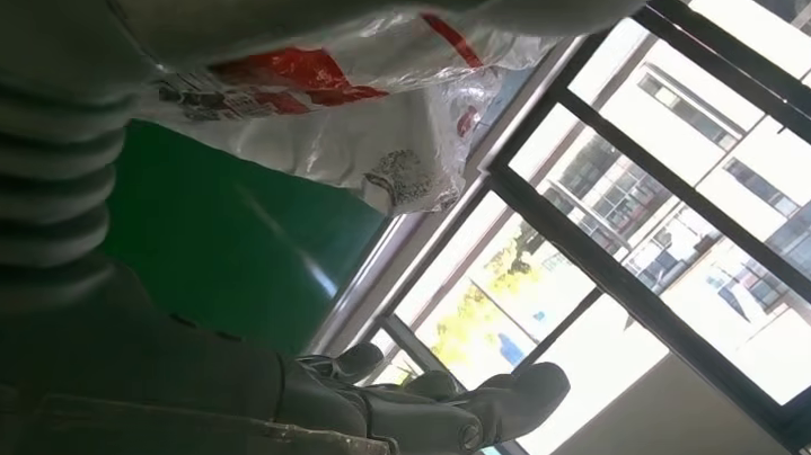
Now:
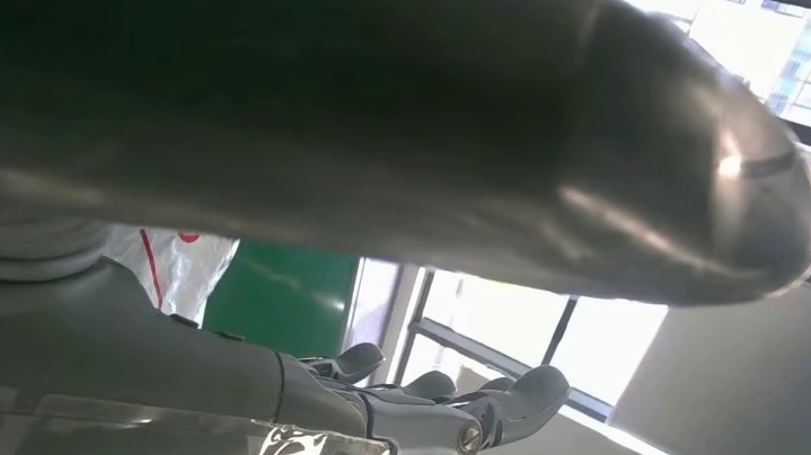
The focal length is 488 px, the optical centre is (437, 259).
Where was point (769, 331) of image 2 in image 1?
[704, 451]
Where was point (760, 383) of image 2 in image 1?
out of view
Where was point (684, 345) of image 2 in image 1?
[622, 433]
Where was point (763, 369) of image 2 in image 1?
out of view
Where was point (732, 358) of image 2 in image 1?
out of view
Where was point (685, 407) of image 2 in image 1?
out of view
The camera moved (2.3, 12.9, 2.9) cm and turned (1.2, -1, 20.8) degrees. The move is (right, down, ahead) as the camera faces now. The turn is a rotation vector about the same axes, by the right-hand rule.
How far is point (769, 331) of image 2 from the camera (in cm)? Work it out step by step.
Match in image 1: (704, 451)
Lens distortion: small
With the camera's turn undone = (704, 451) rotated by (-1.2, 1, -20.8) degrees = (771, 354)
Disparity in y = 354 - 331 = 23 px
Pixels from centre = 354 - 259 = 95 px
Depth = (focal length * move down - pixels from centre * move ahead) / disparity = (488 * 12.9 - 95 * 2.9) / 23 = (6295.2 - 275.5) / 23 = 6019.7 / 23 = 261.7 cm
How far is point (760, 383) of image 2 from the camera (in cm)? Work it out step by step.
Match in image 1: out of view, so can't triangulate
Depth: about 263.2 cm
